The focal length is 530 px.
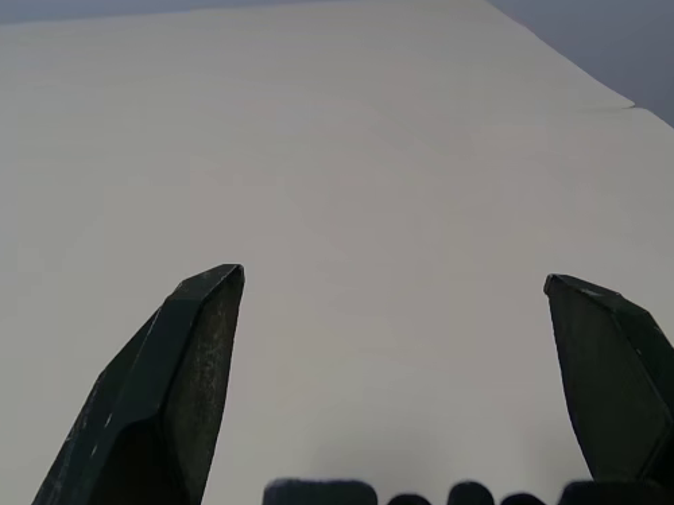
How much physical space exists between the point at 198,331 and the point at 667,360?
7.6 cm

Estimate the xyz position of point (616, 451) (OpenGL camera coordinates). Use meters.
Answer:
(0.047, -0.033, -0.087)

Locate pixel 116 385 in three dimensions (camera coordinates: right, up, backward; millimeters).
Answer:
(-31, -19, -76)

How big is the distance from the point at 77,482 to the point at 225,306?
46 millimetres

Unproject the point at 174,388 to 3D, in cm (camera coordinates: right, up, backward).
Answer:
(-2.3, -2.0, -7.7)

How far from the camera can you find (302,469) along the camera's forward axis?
187 mm

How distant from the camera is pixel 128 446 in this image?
2.73 inches

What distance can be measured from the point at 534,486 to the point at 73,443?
15.2 centimetres

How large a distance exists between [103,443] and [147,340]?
0.020 m

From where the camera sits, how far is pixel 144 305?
0.885 ft

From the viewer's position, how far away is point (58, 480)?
6.4 cm

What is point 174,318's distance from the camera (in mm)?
89

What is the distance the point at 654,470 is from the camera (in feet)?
0.254

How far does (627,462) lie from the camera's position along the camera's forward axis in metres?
0.083

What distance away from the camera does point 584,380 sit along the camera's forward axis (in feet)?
0.328

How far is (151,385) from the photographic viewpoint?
7.6 cm
